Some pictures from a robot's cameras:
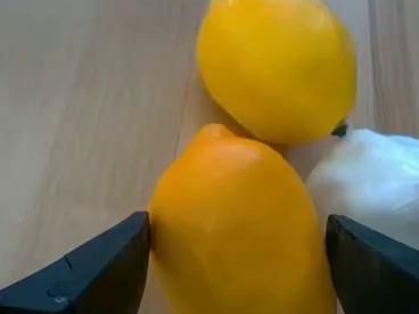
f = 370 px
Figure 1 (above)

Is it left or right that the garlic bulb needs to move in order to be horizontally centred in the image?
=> Left.
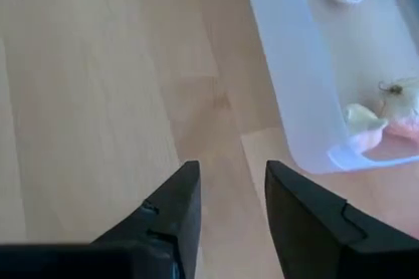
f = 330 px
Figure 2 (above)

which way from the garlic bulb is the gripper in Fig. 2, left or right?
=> Left.
